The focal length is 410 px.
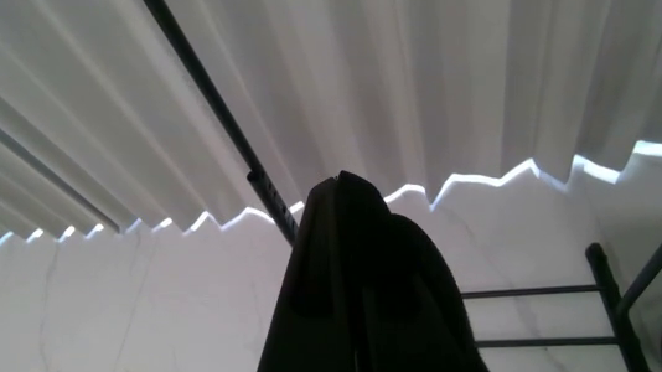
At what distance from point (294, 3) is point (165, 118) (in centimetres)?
56.6

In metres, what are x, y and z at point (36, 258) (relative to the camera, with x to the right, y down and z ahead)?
(-1.327, 0.326, 1.715)

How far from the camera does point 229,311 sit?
4.469 feet

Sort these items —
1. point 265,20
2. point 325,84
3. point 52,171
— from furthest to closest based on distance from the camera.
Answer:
point 52,171
point 325,84
point 265,20

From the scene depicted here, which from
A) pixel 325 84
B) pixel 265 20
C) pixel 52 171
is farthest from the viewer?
pixel 52 171

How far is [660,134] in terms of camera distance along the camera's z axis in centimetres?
132.0

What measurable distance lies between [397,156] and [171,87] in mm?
757

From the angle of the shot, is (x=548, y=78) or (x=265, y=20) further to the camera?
(x=548, y=78)

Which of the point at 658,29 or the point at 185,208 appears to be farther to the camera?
the point at 185,208

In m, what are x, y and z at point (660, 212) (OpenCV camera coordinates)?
(0.967, 0.080, 1.242)

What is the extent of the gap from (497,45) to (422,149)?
38.5 centimetres

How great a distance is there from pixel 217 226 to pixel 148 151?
409 mm

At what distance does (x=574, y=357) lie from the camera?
105.8cm

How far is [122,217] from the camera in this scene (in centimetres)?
165.2

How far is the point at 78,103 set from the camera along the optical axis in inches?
45.35

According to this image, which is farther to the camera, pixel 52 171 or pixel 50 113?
pixel 52 171

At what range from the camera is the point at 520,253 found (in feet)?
4.141

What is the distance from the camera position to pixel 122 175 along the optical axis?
1433mm

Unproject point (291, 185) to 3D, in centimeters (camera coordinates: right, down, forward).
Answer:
(-14.6, -0.1, 150.3)

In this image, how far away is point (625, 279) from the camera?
1146 mm

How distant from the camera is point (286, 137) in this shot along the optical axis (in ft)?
4.318

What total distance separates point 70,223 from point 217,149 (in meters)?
0.877

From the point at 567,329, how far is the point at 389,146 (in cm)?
72.5
